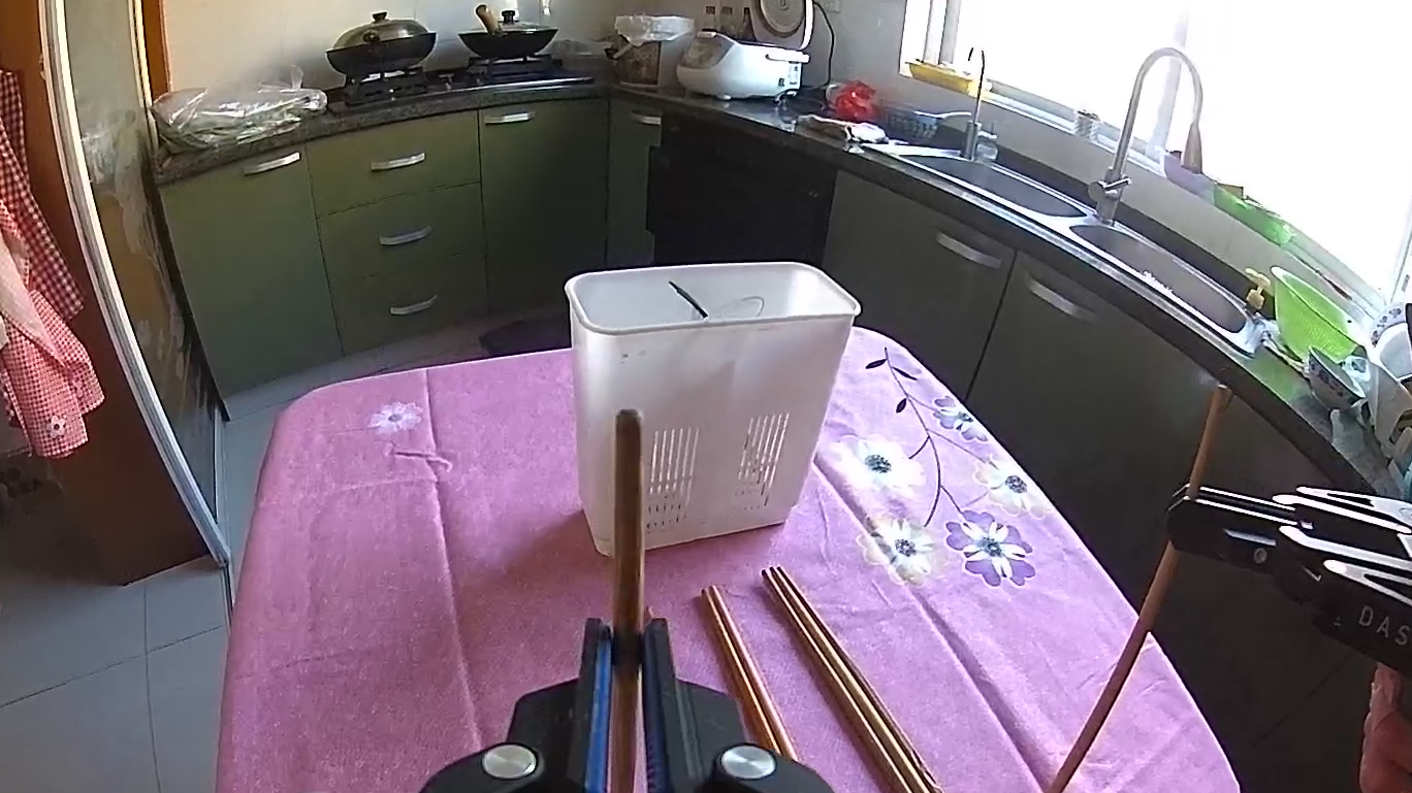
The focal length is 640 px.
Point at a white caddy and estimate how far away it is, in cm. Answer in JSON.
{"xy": [712, 407], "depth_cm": 32.0}
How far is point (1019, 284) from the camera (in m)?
0.811
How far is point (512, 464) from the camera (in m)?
0.447
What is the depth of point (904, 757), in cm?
28.2
